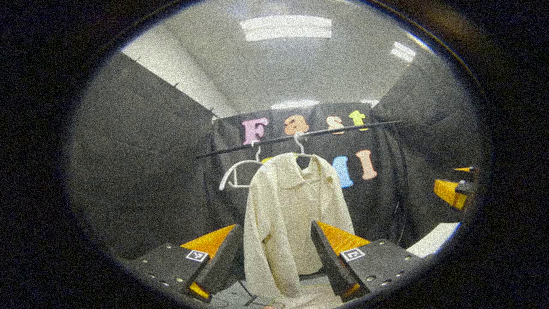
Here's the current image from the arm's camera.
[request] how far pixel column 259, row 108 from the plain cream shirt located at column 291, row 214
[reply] Around 2.81 m, point to point.
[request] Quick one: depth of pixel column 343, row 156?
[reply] It's about 1.02 m away.
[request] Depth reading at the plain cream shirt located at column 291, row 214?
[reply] 0.37 m from the camera.
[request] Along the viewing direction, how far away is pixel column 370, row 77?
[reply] I'd estimate 1.65 m.
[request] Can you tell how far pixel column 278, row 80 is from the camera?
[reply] I'd estimate 2.10 m.
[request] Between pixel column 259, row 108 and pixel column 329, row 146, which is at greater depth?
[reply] Farther: pixel column 259, row 108
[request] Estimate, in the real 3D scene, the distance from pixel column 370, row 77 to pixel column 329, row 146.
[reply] 2.14 m or so.
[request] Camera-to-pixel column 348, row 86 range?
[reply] Roughly 2.04 m from the viewpoint.
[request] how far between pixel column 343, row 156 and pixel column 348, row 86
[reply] Somewhere around 2.04 m.
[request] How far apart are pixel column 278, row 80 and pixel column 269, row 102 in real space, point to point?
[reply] ~0.61 m
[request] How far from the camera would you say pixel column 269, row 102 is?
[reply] I'd estimate 2.63 m.
